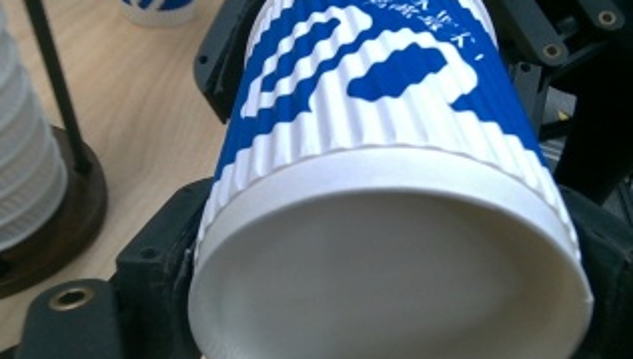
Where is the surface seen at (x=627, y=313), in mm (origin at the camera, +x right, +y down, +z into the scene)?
(48, 21, 66)

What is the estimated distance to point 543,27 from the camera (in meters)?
0.129

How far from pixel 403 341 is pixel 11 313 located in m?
0.192

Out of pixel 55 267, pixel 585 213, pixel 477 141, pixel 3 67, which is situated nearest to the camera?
pixel 477 141

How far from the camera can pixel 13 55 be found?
6.53 inches

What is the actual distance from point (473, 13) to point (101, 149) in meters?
0.235

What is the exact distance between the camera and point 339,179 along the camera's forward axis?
5.4cm

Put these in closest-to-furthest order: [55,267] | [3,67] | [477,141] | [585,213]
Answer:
1. [477,141]
2. [585,213]
3. [3,67]
4. [55,267]

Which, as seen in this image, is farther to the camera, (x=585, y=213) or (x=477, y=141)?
(x=585, y=213)

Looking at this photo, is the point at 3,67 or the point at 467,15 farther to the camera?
the point at 3,67

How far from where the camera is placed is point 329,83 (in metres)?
0.067

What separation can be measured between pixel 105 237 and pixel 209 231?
185 mm

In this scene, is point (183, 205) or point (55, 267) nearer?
point (183, 205)

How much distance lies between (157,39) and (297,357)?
1.050 ft

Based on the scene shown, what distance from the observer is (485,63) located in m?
0.074

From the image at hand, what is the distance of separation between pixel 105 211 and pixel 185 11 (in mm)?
193

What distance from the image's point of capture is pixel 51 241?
204 mm

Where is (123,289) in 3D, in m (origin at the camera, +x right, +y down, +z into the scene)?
(-0.030, 0.017, 0.068)

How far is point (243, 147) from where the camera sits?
0.222 feet

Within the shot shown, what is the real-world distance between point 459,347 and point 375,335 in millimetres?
15

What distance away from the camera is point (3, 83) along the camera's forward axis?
0.524 ft

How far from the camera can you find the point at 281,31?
84 mm

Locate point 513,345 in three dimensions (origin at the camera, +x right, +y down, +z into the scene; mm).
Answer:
(33, 28, 71)
